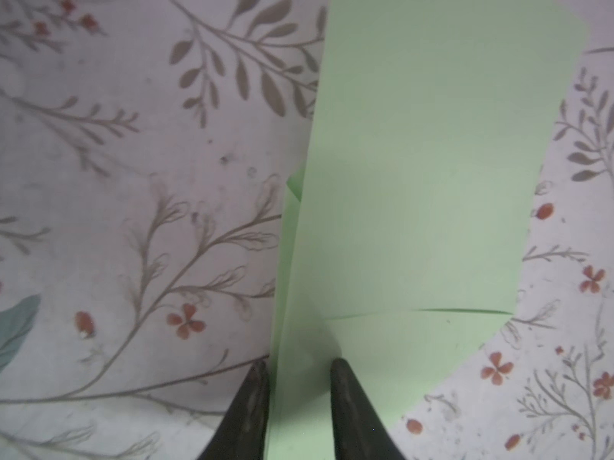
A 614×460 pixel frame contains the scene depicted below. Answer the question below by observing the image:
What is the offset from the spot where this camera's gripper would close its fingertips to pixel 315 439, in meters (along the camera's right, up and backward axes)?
(0.006, -0.026, -0.006)

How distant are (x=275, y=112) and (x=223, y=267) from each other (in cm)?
5.2

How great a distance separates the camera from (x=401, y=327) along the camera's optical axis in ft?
0.329

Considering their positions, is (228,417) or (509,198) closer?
(228,417)

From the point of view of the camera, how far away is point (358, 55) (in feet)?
0.281

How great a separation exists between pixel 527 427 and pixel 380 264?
10.4cm

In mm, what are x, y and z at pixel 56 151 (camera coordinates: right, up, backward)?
(-77, 23, -78)

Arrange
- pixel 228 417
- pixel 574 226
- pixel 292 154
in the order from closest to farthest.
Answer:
pixel 228 417 → pixel 292 154 → pixel 574 226

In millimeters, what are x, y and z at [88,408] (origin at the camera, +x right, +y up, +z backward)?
(-76, -59, -89)

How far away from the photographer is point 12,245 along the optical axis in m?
0.079

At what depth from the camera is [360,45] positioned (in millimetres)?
85

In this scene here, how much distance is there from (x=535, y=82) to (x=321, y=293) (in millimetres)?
108

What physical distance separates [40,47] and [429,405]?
18.0 cm

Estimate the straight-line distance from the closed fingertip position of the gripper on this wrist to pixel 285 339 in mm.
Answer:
14

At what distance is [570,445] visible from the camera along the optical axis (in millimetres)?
123

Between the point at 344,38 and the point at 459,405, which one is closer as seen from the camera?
the point at 344,38

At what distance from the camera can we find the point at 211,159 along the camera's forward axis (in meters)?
0.085

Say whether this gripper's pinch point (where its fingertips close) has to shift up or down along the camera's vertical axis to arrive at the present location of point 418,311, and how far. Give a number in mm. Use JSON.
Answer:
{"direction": "up", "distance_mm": 20}

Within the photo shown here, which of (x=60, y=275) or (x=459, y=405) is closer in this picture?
(x=60, y=275)

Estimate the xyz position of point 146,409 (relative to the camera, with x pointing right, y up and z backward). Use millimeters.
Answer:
(-57, -61, -92)

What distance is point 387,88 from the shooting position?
8.8cm

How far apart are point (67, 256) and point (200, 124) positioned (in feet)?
0.192

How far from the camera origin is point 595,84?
101 millimetres

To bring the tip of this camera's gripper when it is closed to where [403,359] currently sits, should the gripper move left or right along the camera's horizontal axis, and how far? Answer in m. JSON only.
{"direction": "right", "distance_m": 0.040}

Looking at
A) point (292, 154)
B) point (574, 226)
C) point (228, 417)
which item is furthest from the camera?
point (574, 226)

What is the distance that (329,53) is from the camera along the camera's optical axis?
85 mm

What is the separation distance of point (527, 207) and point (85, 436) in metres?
0.183
